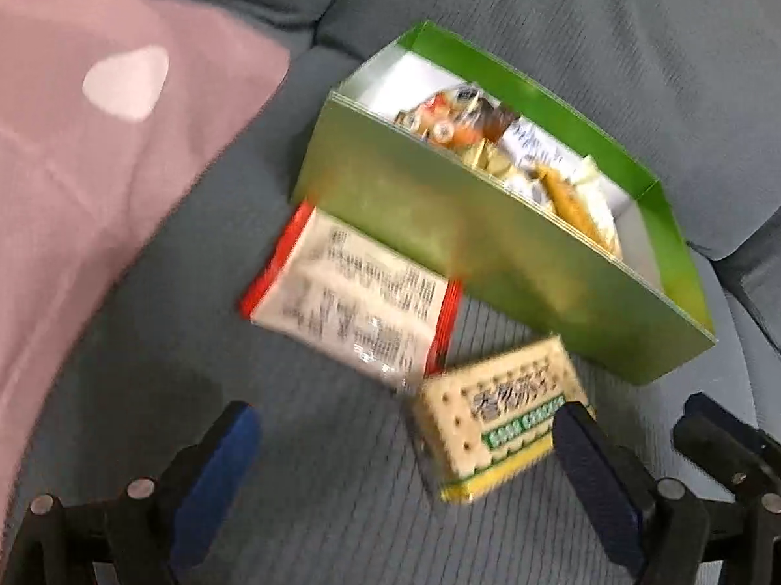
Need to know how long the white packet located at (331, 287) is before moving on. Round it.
9cm.
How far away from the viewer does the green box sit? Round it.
18cm.
